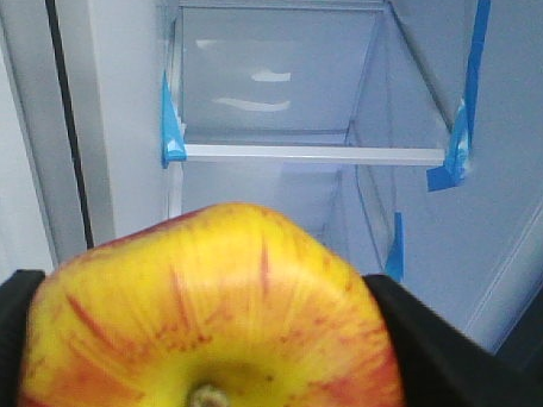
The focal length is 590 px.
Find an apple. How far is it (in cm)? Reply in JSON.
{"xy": [205, 342], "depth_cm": 8.7}
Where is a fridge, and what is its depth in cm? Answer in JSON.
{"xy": [60, 76], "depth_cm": 30.5}
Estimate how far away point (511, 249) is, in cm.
49.6
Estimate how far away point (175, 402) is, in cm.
8.7
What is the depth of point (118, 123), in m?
0.380
